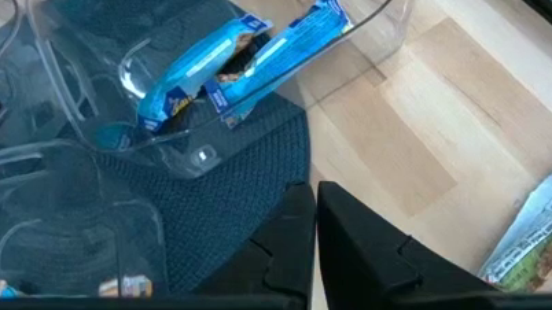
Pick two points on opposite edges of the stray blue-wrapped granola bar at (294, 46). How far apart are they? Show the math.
True size: about 13.0 cm
Endpoints: (216, 107), (343, 10)
Size in the image = sqrt((343 - 216)^2 + (107 - 10)^2) = 160 px
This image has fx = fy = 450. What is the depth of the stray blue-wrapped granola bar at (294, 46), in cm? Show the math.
Depth = focal length * true size / size in the image = 450 * 13.0 / 160 = 36.6 cm
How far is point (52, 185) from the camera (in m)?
0.348
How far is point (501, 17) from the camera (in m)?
0.355
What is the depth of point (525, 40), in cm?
34.4
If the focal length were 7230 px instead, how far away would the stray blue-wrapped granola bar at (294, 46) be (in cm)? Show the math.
Depth = focal length * true size / size in the image = 7230 * 13.0 / 160 = 587.4 cm
